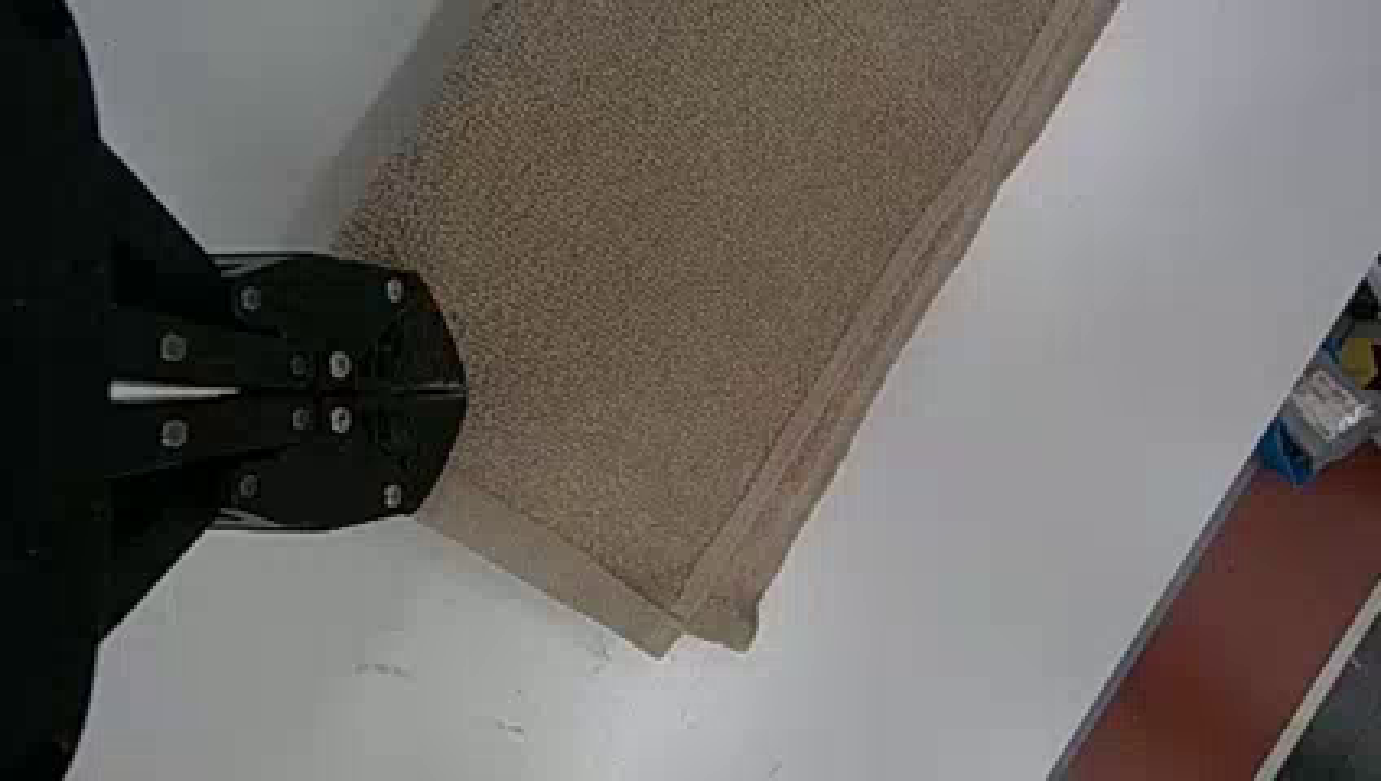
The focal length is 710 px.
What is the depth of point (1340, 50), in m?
0.322
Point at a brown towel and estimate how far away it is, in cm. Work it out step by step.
Pixel: (682, 193)
Endpoints: (447, 78), (905, 340)
Apparent size = sqrt((905 - 447)^2 + (340 - 78)^2) = 528 px
Physical size: about 17.2 cm
Depth = focal length * physical size / apparent size = 710 * 17.2 / 528 = 23.1 cm
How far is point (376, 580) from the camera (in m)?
0.207
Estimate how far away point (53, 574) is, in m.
0.102
